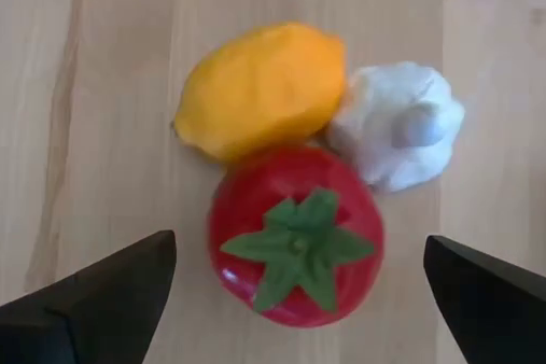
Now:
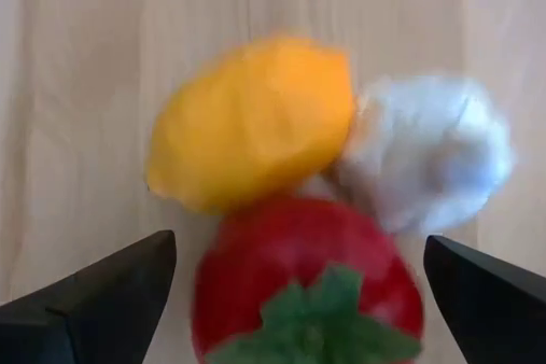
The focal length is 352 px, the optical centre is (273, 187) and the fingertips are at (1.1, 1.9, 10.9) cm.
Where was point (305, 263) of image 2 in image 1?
[298, 189]
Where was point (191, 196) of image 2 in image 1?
[212, 141]
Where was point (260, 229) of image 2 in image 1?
[264, 164]
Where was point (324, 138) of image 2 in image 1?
[319, 105]
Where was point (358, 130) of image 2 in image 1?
[346, 101]
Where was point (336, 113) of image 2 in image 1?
[330, 85]
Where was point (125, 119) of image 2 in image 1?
[155, 83]
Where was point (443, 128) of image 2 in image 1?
[410, 99]
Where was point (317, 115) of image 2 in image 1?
[315, 85]
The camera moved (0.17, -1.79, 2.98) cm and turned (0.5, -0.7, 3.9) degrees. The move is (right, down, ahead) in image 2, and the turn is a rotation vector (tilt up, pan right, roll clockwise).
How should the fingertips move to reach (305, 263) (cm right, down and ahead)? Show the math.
Match in image 1: (298, 189)
Lens distortion: small
Without the rotation = (298, 189) rotated by (-0.5, 0.7, -3.9) degrees = (303, 190)
Disparity in y = 190 - 263 = -73 px
Pixels from centre = 190 - 187 = 3 px
Depth = (focal length × move down - pixels from centre × move ahead) / disparity = (352 × (-1.79) - 3 × 2.98) / (-73) = (-630.08 - 8.94) / (-73) = -639.02 / (-73) = 8.8 cm
Right of the camera = (x - centre x) × depth / focal length = (305 - 273) × 8.8 / 352 = 0.8 cm
Down from the camera = (y - centre y) × depth / focal length = (263 - 187) × 8.8 / 352 = 1.9 cm
Offset = (right, down, depth) - fingertips = (0.8, 1.9, 8.8) - (1.1, 1.9, 10.9) = (-0.3, 0.0, -2.1) cm
Between the fingers? yes
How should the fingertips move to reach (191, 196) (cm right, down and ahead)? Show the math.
Match in image 1: (212, 141)
Lens distortion: small
Without the rotation = (212, 141) rotated by (-0.5, 0.7, -3.9) degrees = (214, 148)
Disparity in y = 148 - 196 = -48 px
Pixels from centre = 148 - 187 = -39 px
Depth = (focal length × move down - pixels from centre × move ahead) / disparity = (352 × (-1.79) - (-39) × 2.98) / (-48) = (-630.08 - (-116.22)) / (-48) = -513.86 / (-48) = 10.7 cm
Right of the camera = (x - centre x) × depth / focal length = (191 - 273) × 10.7 / 352 = -2.5 cm
Down from the camera = (y - centre y) × depth / focal length = (196 - 187) × 10.7 / 352 = 0.3 cm
Offset = (right, down, depth) - fingertips = (-2.5, 0.3, 10.7) - (1.1, 1.9, 10.9) = (-3.6, -1.6, -0.2) cm
Between the fingers? maybe
